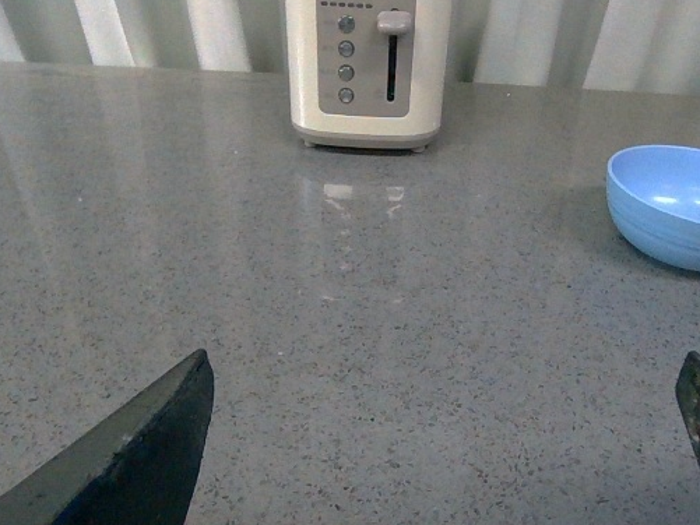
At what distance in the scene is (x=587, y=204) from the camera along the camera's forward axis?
47.4cm

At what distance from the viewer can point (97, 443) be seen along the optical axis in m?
0.08

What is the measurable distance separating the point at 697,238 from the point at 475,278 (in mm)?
144

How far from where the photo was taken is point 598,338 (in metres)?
0.33

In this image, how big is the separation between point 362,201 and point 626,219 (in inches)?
8.25

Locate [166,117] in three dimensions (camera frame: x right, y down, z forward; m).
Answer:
(-0.210, -0.167, 0.653)

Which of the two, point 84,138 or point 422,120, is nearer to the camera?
point 422,120

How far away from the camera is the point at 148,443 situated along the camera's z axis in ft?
0.26

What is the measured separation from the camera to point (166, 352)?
32.3cm

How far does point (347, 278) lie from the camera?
382 mm

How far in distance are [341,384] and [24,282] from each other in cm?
23.0

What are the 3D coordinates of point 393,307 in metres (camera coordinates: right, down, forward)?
(0.028, 0.029, 0.356)

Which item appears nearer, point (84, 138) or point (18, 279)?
point (18, 279)

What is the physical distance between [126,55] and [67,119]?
0.21m

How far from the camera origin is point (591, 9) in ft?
2.38

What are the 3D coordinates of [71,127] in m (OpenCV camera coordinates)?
(-0.302, -0.147, 0.624)

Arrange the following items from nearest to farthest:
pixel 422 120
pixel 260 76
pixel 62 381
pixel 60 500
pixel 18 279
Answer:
pixel 60 500
pixel 62 381
pixel 18 279
pixel 422 120
pixel 260 76

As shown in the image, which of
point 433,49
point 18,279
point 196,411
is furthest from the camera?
point 433,49

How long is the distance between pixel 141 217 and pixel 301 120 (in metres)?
0.18

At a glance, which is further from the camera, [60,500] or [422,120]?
[422,120]

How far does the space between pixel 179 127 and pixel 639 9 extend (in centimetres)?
60.3

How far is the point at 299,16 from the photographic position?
0.48 metres

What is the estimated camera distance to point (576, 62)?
2.526 ft
